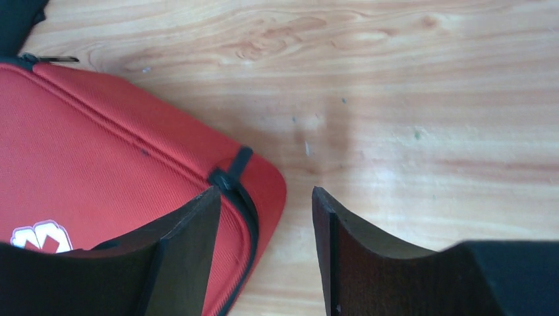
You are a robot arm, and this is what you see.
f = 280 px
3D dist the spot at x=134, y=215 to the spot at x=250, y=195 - 7.7 centimetres.
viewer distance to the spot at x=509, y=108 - 21.4 centimetres.
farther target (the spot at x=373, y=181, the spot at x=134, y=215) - The spot at x=373, y=181.
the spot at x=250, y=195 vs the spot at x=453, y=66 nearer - The spot at x=250, y=195.
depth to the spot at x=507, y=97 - 21.3 centimetres.
